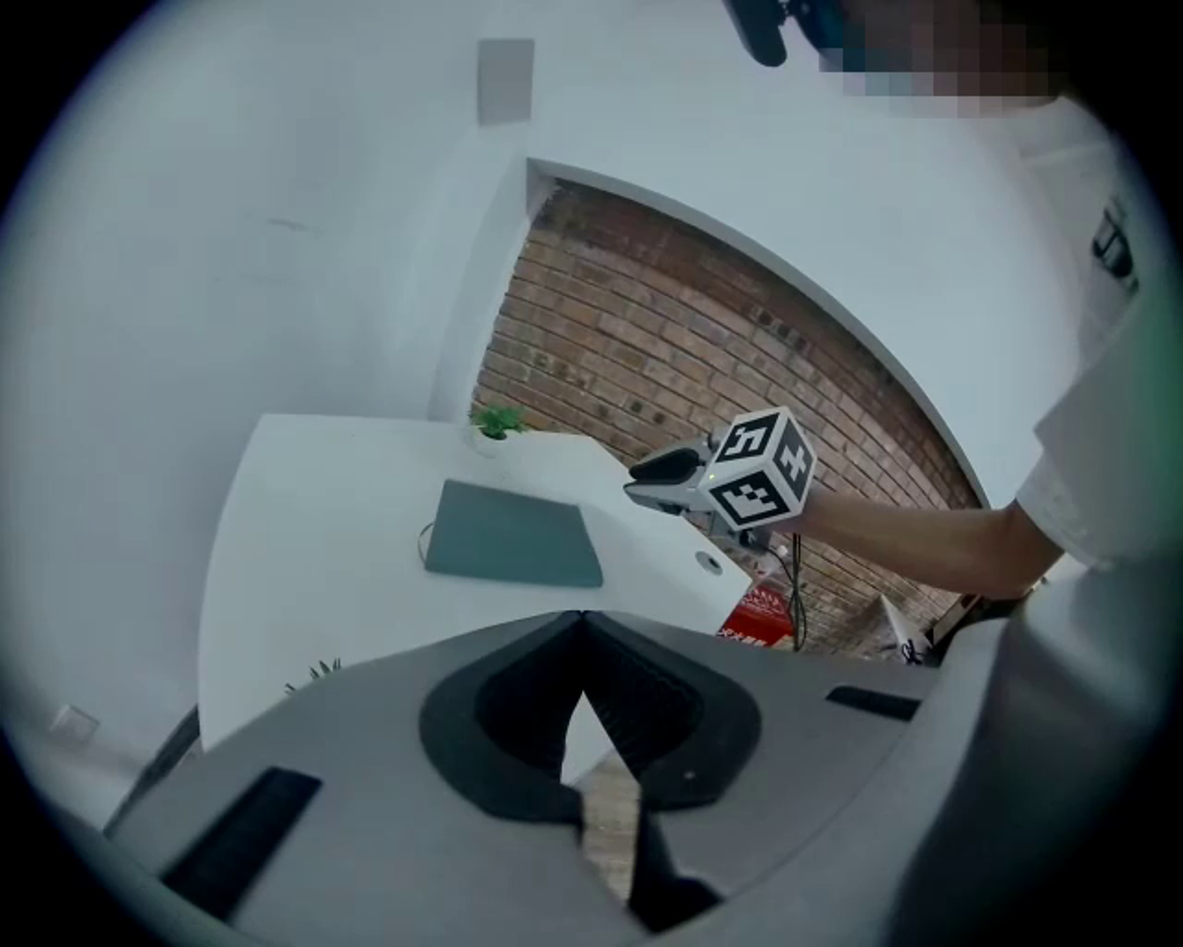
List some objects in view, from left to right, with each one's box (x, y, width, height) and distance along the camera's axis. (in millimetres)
dark green laptop: [425, 479, 178, 109], 332 mm
green potted plant: [471, 407, 54, 50], 484 mm
red bag: [719, 584, 76, 63], 828 mm

